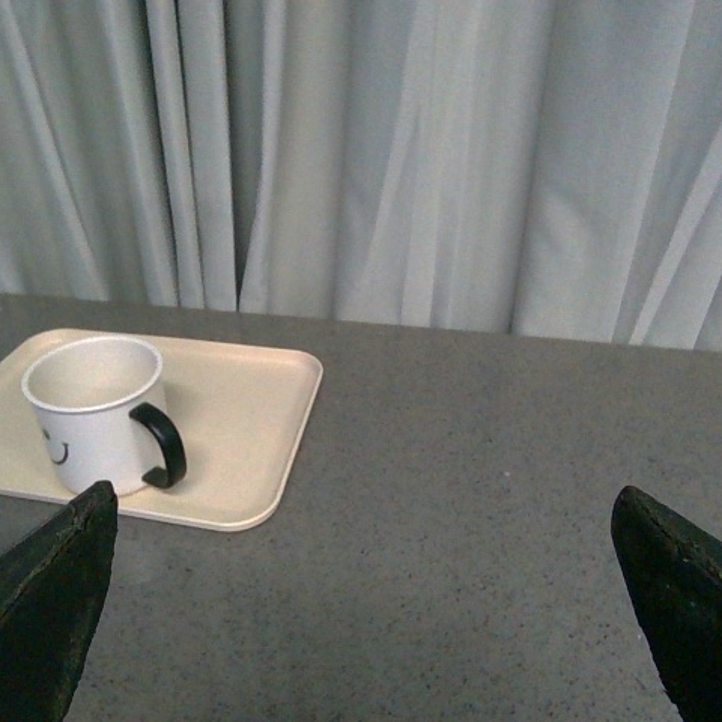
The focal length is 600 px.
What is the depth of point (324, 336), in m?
0.641
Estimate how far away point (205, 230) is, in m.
0.641
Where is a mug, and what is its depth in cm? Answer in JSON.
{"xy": [94, 390], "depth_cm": 45.3}
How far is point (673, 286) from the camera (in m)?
0.549
